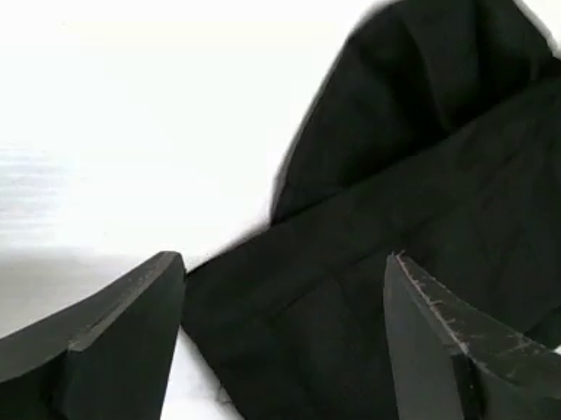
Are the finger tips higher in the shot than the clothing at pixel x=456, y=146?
no
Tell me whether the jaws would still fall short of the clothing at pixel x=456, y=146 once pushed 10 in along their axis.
no
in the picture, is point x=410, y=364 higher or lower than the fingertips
lower
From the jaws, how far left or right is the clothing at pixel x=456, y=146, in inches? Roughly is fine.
4 right
